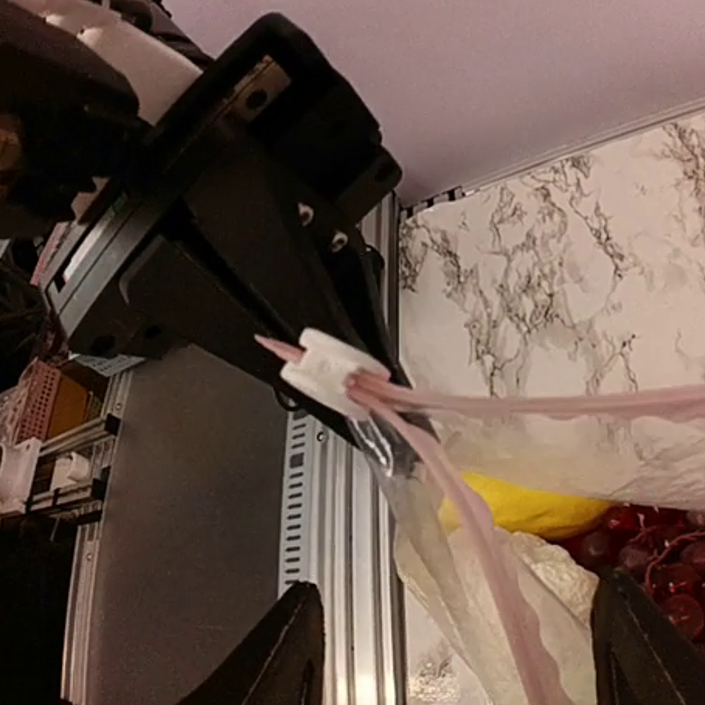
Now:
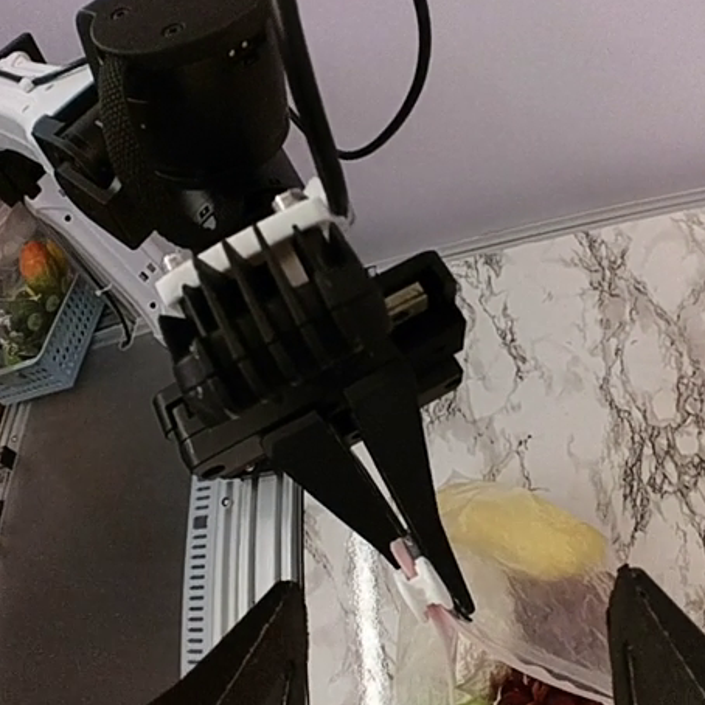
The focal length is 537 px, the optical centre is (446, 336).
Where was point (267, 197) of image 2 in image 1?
moved
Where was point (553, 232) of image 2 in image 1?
[641, 128]
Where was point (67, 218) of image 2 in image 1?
hidden
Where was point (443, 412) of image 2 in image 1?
[540, 319]
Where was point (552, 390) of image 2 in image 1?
[653, 286]
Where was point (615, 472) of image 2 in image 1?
out of view
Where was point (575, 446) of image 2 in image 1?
[683, 343]
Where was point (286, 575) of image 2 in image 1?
[383, 506]
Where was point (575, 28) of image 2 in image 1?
out of view
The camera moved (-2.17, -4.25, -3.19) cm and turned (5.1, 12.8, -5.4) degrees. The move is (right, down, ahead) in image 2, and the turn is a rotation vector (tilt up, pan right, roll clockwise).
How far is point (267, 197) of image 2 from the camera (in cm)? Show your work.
Same point in image 1: it moved, so can't triangulate
Depth by eye ≈ 17.8 cm
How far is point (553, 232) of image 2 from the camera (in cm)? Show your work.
Same point in image 1: (641, 128)
Lens distortion: too large to triangulate
Depth by eye ≈ 65.1 cm
